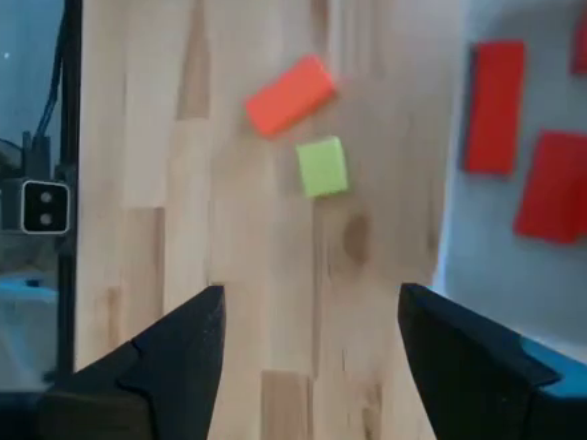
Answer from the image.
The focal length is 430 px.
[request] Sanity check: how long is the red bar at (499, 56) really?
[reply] 7.5 cm.
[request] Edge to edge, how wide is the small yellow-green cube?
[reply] 3.1 cm.
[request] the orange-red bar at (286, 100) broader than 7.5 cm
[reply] No.
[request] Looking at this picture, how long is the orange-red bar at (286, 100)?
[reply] 6.0 cm.
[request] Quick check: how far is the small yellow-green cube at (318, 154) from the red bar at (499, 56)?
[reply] 11.8 cm.
